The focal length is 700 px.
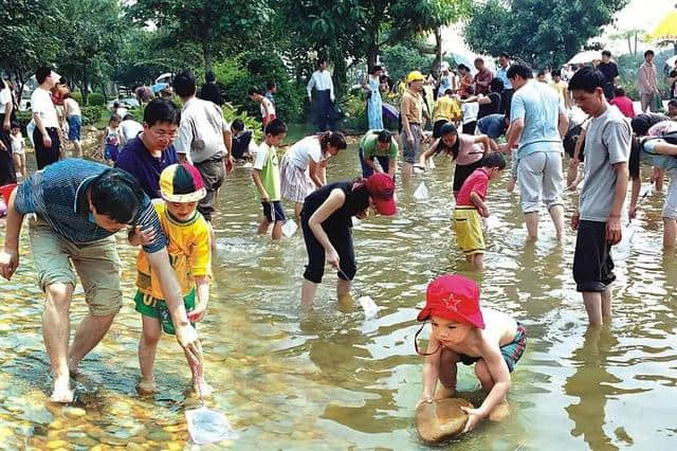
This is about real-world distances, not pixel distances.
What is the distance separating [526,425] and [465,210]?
11.0 feet

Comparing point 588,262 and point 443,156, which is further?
point 443,156

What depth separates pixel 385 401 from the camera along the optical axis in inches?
164

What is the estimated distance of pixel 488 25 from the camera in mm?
38562

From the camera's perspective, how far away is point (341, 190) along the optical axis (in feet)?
16.9

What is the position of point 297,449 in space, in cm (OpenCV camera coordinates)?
(-21, 114, 358)

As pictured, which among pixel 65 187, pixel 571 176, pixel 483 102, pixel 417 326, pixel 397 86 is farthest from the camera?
pixel 397 86

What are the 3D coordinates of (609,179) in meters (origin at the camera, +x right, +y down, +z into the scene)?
(1.84, -0.31, 4.76)

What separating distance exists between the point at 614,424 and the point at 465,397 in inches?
32.0

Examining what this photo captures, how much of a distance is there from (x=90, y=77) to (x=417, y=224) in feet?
124

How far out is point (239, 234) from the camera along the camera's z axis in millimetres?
8750

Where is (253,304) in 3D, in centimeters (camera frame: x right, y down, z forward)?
(-74, 68, 607)

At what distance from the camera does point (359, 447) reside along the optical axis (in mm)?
3619

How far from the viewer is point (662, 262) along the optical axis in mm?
6879

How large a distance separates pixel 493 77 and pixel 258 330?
1081cm

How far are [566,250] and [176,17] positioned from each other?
16.5 meters

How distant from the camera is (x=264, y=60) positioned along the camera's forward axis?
22.6m

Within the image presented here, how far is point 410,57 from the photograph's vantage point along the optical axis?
133 feet

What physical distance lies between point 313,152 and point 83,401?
4577 millimetres

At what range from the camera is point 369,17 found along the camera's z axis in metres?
23.1

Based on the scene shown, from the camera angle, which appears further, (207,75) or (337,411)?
(207,75)

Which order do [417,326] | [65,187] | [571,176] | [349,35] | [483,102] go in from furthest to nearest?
[349,35] → [483,102] → [571,176] → [417,326] → [65,187]

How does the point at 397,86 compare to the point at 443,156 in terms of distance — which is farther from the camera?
the point at 397,86
